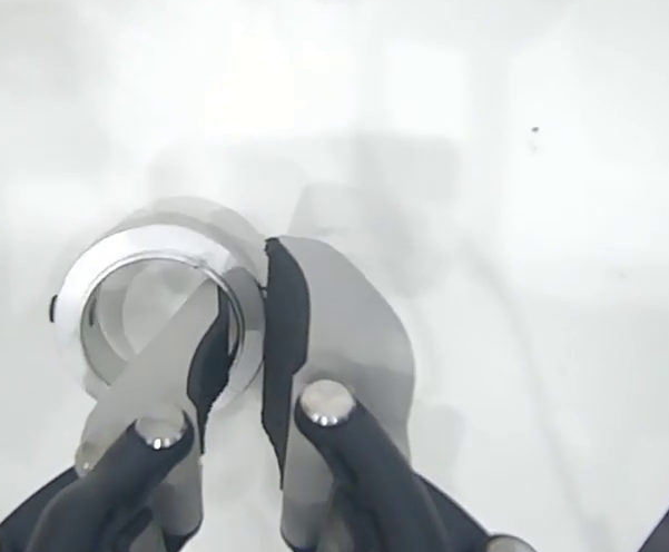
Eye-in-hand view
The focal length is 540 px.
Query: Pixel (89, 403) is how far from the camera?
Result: approx. 13.9 centimetres
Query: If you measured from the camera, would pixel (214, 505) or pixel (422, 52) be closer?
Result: pixel (422, 52)
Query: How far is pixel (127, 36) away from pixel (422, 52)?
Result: approx. 6.5 centimetres
